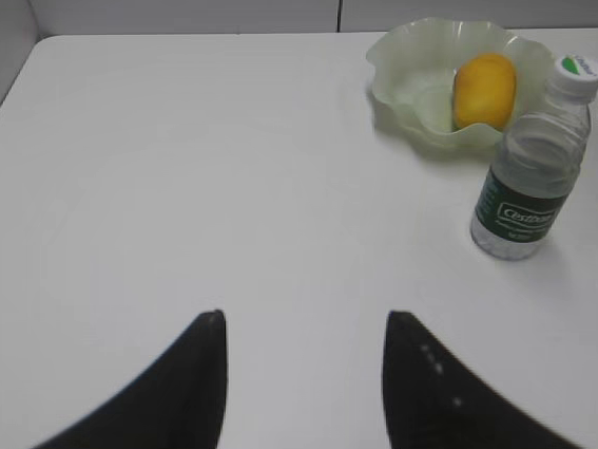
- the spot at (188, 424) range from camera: 0.087 m
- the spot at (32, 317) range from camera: 0.393 m
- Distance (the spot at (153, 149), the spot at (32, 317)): 0.202 m
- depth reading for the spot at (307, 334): 0.389 m
